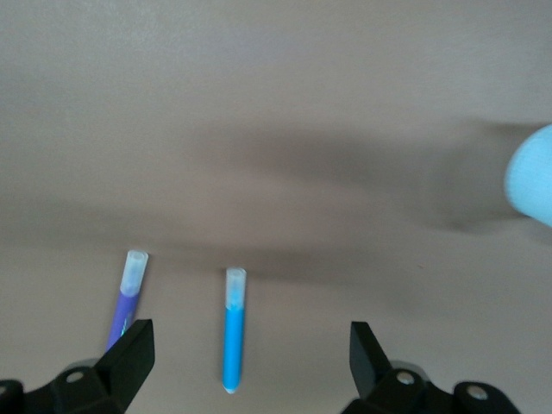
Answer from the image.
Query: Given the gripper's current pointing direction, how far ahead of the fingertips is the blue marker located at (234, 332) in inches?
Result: 5 inches.
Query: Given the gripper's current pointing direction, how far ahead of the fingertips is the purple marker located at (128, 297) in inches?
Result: 4 inches.
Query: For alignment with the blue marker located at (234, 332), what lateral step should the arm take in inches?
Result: 1 inch to the left.
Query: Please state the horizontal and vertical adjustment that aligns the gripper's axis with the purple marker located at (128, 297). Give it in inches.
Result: The gripper should go 4 inches to the left and 1 inch down.
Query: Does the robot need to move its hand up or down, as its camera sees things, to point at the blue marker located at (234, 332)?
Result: Down.
